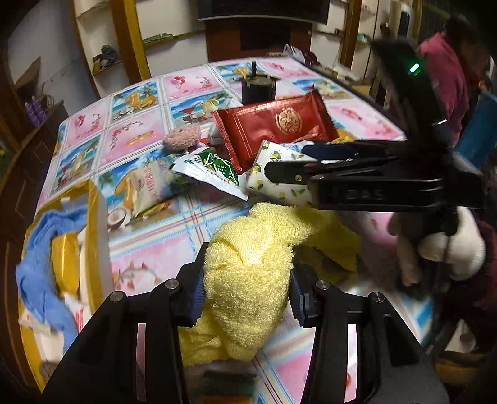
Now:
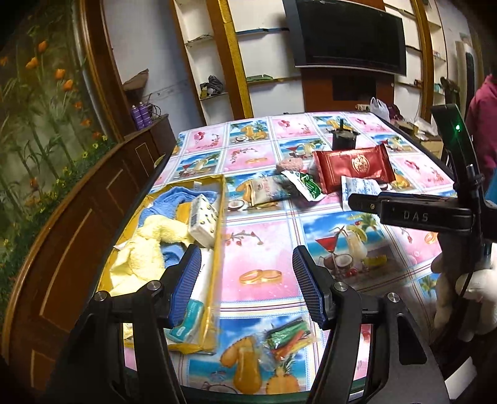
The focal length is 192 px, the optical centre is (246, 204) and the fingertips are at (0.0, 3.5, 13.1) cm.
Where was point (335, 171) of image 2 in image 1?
[251, 136]
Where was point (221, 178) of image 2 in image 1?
[88, 185]
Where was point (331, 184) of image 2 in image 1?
[247, 157]
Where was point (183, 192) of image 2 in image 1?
[54, 217]
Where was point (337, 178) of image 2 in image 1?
[255, 147]
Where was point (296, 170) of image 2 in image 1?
[191, 144]
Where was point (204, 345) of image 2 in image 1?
out of view
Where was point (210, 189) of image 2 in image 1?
[83, 202]
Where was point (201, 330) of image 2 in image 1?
out of view
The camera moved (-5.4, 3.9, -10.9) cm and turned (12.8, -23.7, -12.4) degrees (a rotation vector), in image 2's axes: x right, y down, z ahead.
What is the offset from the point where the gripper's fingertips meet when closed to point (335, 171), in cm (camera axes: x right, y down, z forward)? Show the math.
In image 1: (251, 136)
Lens distortion: too large to triangulate
Depth: about 31.2 cm
Right of the camera: about 15.9 cm
Down from the camera: about -5.9 cm
Offset = (right, down, depth) - fingertips = (15.9, -5.9, 31.2) - (0.0, 3.5, 13.1) = (15.9, -9.4, 18.1) cm
Would the fingertips close on that exact spot? no
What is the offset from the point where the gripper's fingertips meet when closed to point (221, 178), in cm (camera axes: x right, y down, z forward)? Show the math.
In image 1: (88, 185)
Lens distortion: too large to triangulate
Depth: about 34.5 cm
Right of the camera = (x - centre x) * depth / focal length = (221 - 246) * 34.5 / 192 = -4.5 cm
Down from the camera = (y - centre y) * depth / focal length = (178 - 204) * 34.5 / 192 = -4.7 cm
Offset = (right, down, depth) - fingertips = (-4.5, -4.7, 34.5) - (0.0, 3.5, 13.1) = (-4.5, -8.2, 21.4) cm
Would the fingertips close on that exact spot? no
